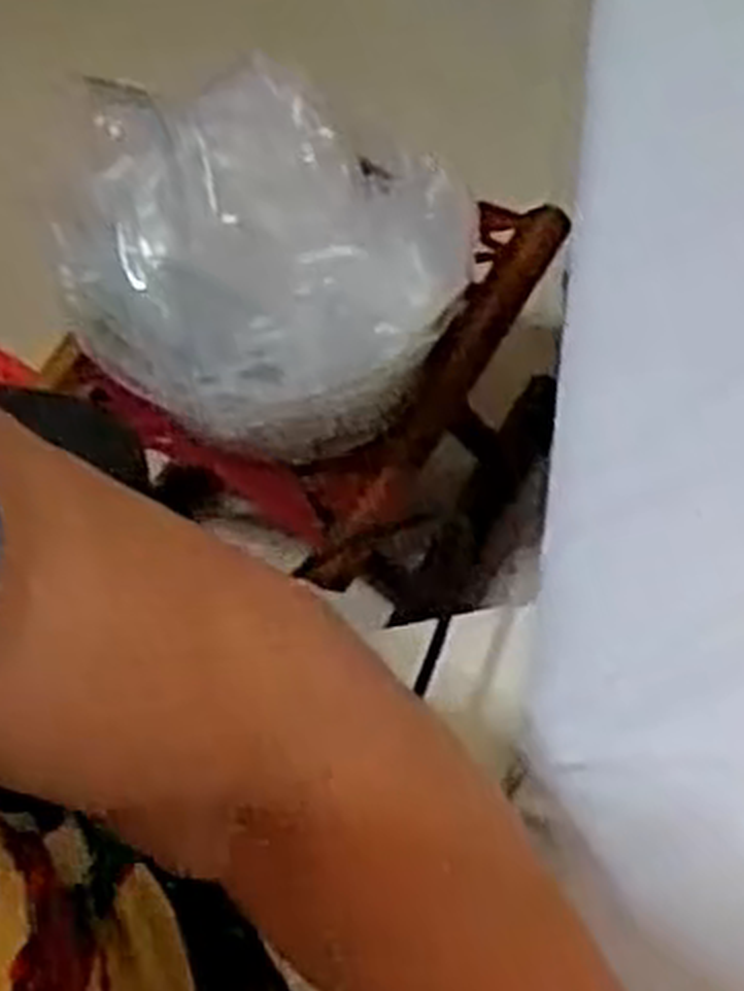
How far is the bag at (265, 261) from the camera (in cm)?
80.5
